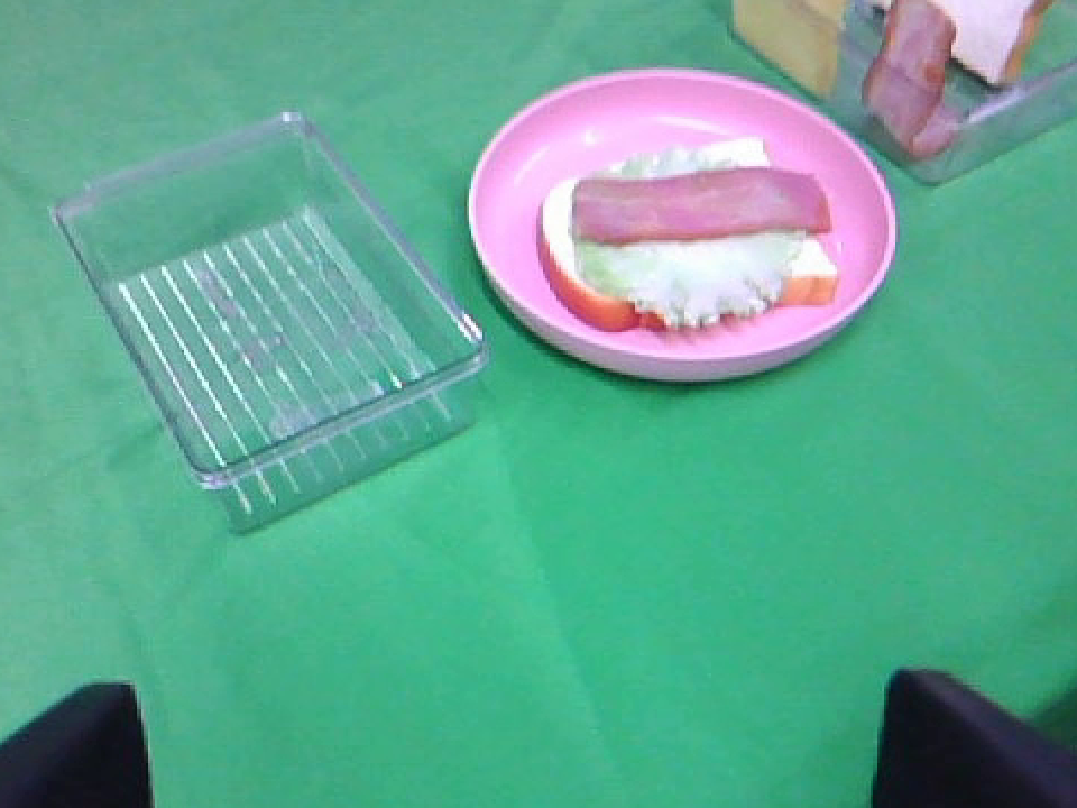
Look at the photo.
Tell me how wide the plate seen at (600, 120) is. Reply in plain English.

About 8 inches across.

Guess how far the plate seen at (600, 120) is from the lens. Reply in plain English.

It's 24 inches away.

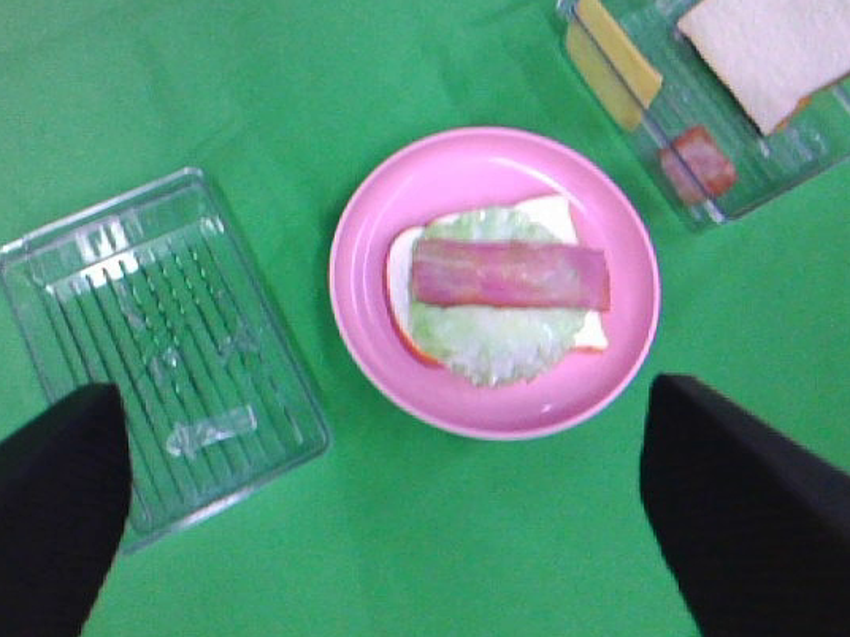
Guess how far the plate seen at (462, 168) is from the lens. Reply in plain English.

It's 21 inches away.

